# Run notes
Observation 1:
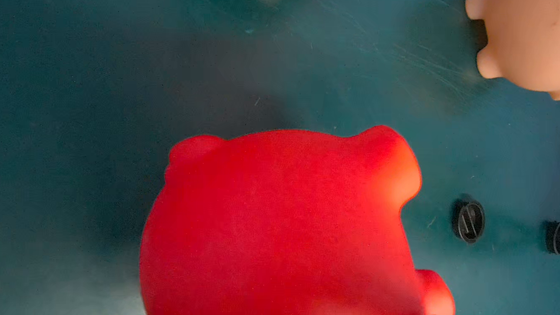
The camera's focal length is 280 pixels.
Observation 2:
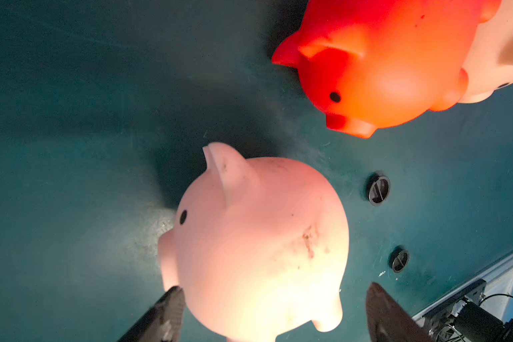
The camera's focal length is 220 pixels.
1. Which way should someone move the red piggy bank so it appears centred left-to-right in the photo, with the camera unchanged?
left
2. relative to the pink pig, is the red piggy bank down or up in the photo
up
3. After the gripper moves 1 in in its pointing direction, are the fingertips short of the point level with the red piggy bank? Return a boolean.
true
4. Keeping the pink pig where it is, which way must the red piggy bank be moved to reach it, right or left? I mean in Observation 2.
left
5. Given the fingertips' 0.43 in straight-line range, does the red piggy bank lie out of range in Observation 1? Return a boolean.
true
